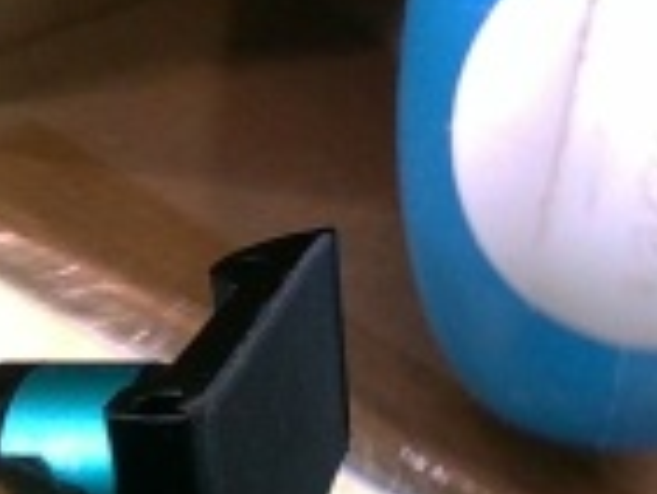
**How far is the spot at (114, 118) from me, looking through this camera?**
About 16 cm.

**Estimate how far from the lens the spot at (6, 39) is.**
About 16 cm.

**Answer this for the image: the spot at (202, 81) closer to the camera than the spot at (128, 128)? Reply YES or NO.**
NO.

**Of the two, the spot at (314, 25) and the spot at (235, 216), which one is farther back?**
The spot at (314, 25).

